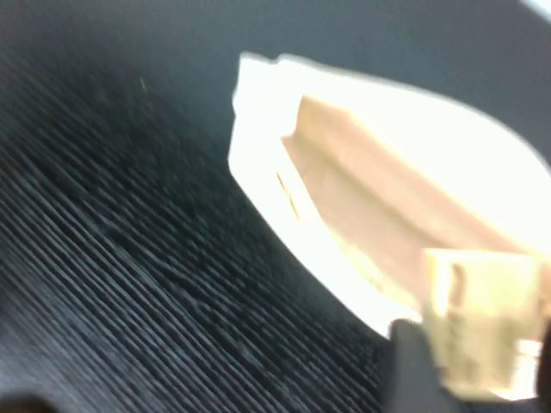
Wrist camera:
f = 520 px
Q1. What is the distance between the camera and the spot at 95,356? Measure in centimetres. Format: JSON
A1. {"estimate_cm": 28.0}

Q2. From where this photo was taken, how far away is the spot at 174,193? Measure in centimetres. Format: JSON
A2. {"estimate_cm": 29.6}

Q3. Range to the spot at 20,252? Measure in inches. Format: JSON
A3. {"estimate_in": 11.4}

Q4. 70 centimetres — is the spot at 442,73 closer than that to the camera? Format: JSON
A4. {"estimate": true}

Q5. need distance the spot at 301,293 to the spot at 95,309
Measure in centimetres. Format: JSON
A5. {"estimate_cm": 11.3}

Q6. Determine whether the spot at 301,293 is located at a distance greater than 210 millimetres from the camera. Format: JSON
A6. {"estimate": true}

